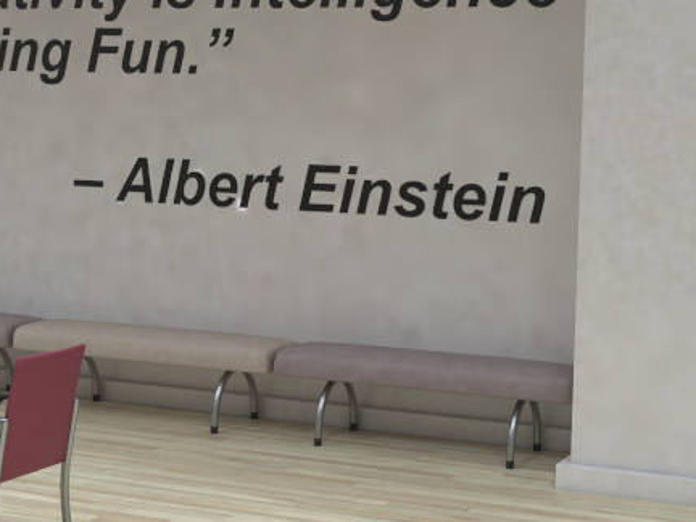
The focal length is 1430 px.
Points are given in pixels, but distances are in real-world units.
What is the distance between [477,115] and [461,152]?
0.79ft

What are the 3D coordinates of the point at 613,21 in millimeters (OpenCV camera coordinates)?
(1348, -1217, 7148)

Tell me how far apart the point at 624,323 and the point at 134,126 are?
3.74 meters

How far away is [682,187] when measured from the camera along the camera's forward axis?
23.2 ft

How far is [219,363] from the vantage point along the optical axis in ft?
28.2

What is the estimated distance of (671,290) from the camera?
23.4ft

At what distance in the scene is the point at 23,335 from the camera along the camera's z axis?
9.19 metres

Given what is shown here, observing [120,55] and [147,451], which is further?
[120,55]

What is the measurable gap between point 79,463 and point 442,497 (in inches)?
78.8

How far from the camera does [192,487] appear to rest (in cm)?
735

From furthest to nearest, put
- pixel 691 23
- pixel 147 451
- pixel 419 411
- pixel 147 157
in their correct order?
pixel 147 157 → pixel 419 411 → pixel 147 451 → pixel 691 23

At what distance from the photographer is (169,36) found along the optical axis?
364 inches

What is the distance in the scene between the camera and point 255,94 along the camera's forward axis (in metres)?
9.02

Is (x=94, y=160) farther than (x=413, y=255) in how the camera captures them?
Yes

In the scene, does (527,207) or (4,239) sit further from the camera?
(4,239)

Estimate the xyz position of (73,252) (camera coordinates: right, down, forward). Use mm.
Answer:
(-1820, -65, 9682)

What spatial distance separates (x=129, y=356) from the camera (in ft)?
29.0

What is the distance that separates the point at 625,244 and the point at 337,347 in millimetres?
2018

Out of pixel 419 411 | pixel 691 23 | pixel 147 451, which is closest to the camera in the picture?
pixel 691 23

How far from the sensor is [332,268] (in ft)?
29.1

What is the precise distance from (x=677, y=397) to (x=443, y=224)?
1981 millimetres

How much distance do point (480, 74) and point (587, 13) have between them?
126 centimetres

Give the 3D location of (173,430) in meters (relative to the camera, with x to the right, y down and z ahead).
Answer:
(-1.03, 1.01, 8.68)
